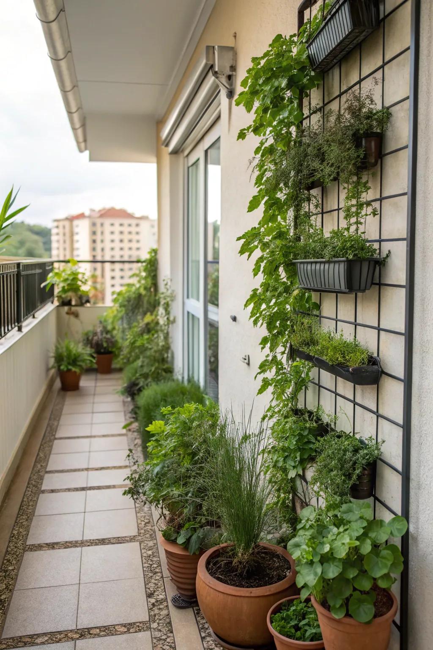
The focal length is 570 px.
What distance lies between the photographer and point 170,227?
5.86m

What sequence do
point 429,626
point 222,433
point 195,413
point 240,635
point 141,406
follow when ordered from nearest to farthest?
1. point 429,626
2. point 240,635
3. point 222,433
4. point 195,413
5. point 141,406

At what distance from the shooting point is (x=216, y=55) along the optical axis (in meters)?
3.02

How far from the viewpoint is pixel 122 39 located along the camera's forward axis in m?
4.21

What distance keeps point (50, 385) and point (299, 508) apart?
15.6 ft

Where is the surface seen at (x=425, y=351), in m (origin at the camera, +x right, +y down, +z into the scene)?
(0.51, 0.06, 1.38)

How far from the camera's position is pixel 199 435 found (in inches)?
102

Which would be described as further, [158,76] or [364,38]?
[158,76]

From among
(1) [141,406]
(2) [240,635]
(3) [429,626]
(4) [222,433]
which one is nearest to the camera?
(3) [429,626]

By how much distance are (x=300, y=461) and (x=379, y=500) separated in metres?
0.36

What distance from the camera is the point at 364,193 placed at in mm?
1675

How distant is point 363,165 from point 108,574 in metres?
2.08

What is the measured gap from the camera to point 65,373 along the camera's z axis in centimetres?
639

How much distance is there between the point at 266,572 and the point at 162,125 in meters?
5.50

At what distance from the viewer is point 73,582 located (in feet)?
8.25

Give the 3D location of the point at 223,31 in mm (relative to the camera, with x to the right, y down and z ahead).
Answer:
(40, -1685, 3254)

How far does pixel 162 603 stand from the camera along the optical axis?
2.36 metres

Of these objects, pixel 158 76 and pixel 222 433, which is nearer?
pixel 222 433

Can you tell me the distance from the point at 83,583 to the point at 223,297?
5.63ft

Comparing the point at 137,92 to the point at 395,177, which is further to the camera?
the point at 137,92

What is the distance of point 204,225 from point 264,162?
8.69ft

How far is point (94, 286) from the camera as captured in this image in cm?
793

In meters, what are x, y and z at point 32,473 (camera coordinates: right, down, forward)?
(-1.26, 1.02, 3.88)
